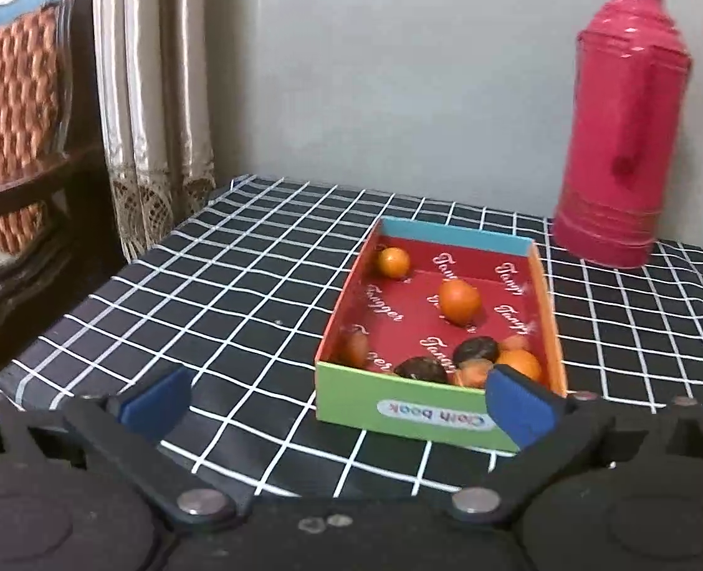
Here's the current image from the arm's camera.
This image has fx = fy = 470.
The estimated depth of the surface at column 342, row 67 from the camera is 644 millimetres.
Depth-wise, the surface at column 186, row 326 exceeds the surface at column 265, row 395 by 65 millimetres.
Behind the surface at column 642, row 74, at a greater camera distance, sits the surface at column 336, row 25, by 244 millimetres.
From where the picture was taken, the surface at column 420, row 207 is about 645 millimetres away.
